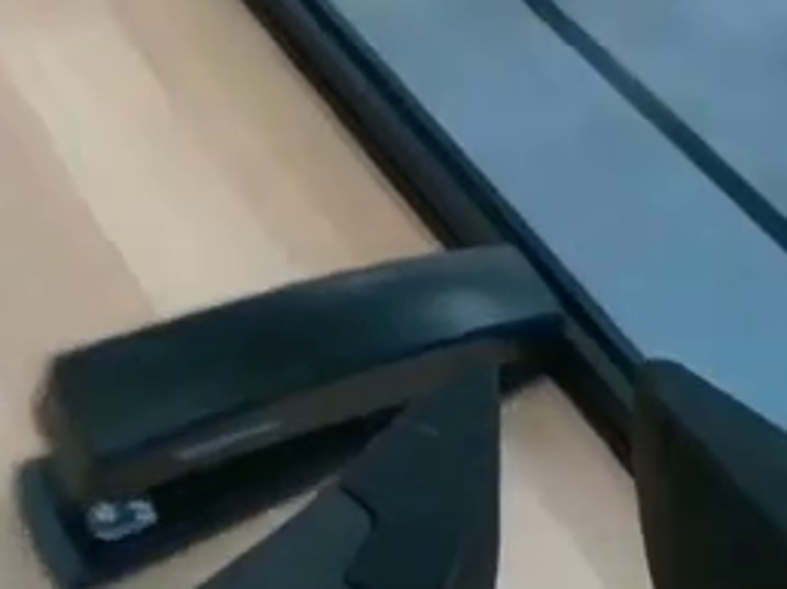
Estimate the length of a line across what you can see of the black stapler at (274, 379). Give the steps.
Physical size ≈ 15.0 cm
Opposite edges: (19, 499), (525, 263)
Apparent size = √((525 − 19)² + (499 − 263)²) = 558 px
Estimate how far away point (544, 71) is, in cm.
197.2
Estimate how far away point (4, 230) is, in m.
0.301
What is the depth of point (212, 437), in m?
0.222
